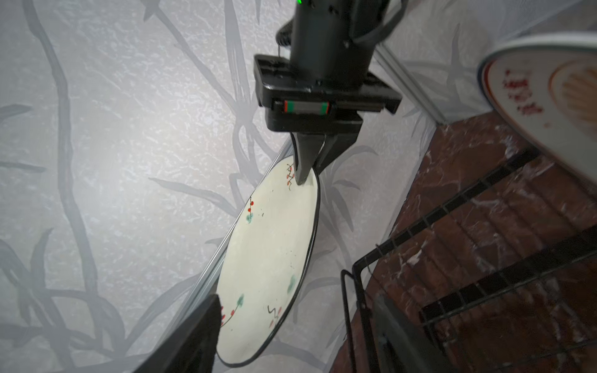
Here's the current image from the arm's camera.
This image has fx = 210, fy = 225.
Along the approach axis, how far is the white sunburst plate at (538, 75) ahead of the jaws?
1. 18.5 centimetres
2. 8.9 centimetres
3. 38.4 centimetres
2. 8.9 centimetres
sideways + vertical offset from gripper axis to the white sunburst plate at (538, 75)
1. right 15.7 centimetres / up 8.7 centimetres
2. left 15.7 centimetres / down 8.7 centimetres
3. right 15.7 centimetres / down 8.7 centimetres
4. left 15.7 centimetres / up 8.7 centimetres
1. right 15.7 centimetres / up 8.7 centimetres
